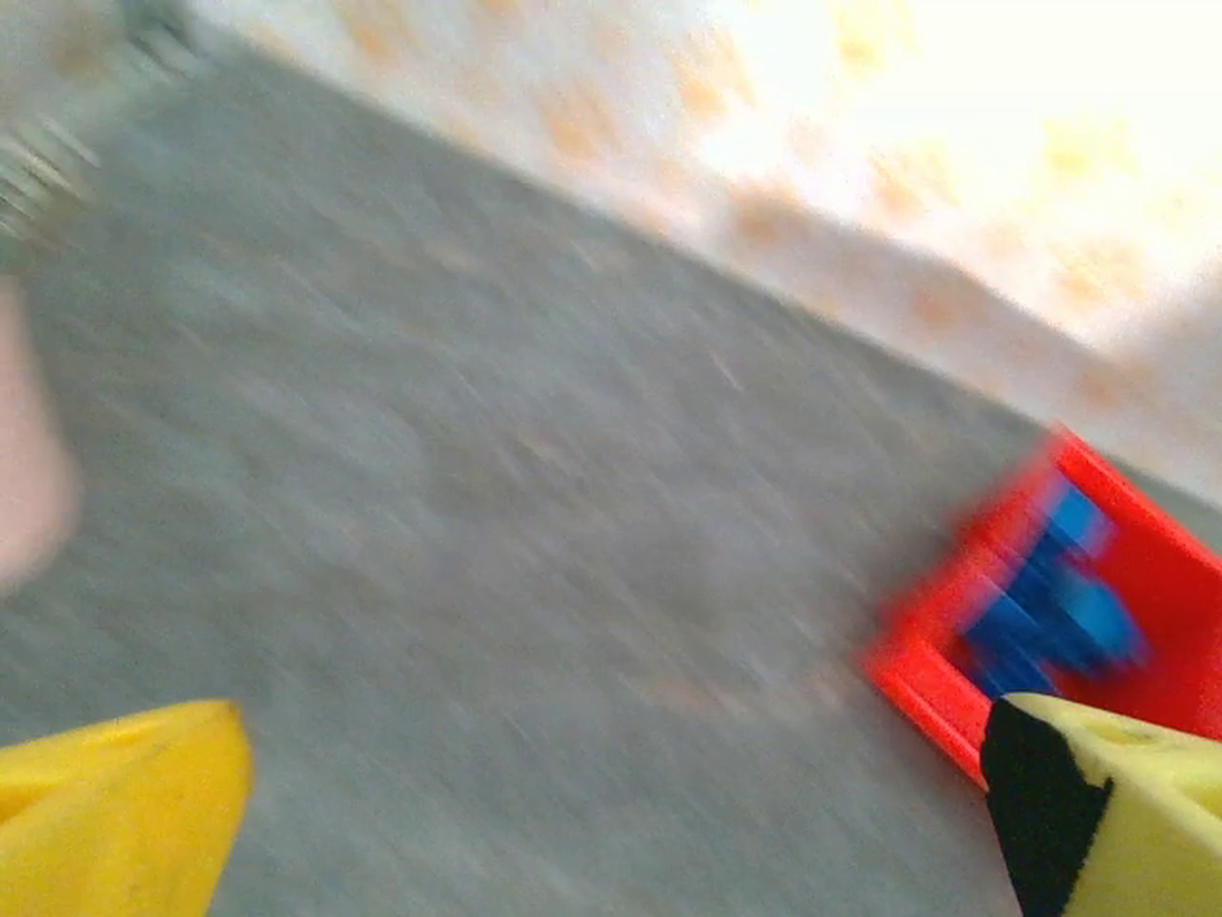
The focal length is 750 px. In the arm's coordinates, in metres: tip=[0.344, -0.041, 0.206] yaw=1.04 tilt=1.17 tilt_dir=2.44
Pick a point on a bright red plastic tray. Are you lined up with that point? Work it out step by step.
Bright red plastic tray: pixel (1165, 574)
Where the gripper would land if lowered vertically: below the image
Gap right in the image ~ 0.358 m
Gap up in the image ~ 0.168 m
Image right, in the arm's axes = (cos(yaw), sin(yaw)) = (cos(1.04), sin(1.04)) = (0.506, 0.862)
Image up, in the arm's axes = (-sin(yaw), cos(yaw)) = (-0.862, 0.506)
Move = gap right * image right + gap up * image up = 0.358 * (0.506, 0.862) + 0.168 * (-0.862, 0.506) = (0.036, 0.394) m
Goal = tip + move = (0.344, -0.041) + (0.036, 0.394) = (0.380, 0.353) m
Length of the move = sqrt(0.036**2 + 0.394**2) = 0.396 m
Lined up (within 0.02 m)? 0.396 >= 0.02, so no
